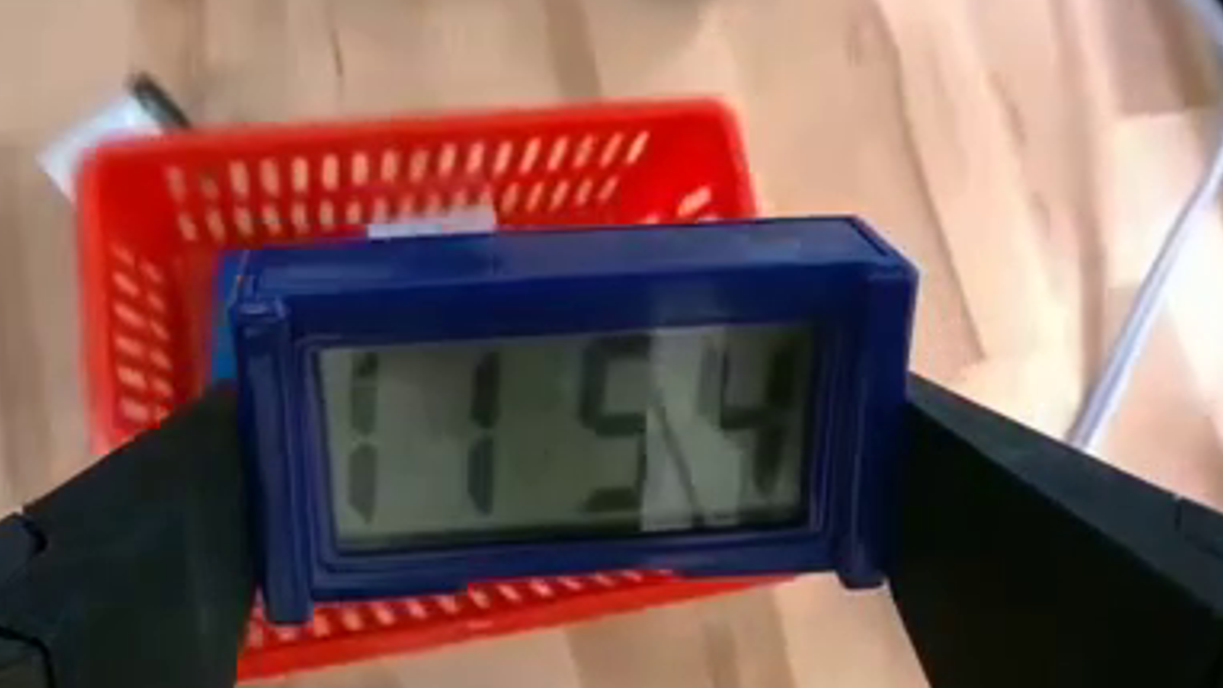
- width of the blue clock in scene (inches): 1.3
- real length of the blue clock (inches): 2.3
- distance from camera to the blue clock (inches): 3.8
